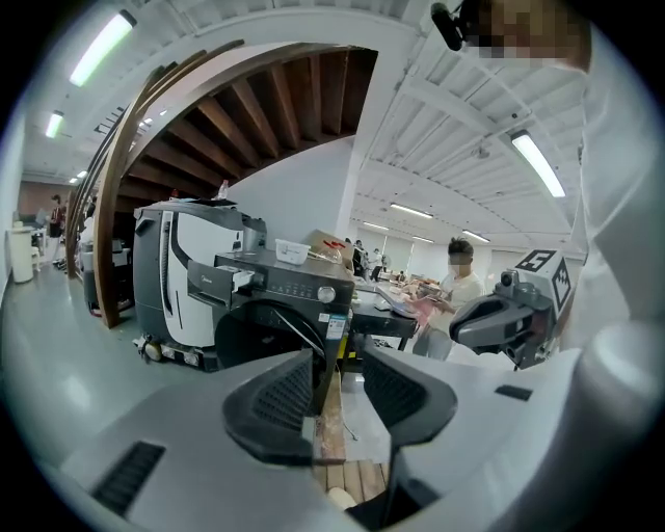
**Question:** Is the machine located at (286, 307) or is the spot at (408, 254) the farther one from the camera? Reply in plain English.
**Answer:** The spot at (408, 254) is further.

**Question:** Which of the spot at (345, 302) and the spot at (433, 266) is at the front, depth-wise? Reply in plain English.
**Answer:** The spot at (345, 302) is nearer the lens.

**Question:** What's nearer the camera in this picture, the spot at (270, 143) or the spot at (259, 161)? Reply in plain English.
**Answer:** The spot at (270, 143) is nearer the lens.

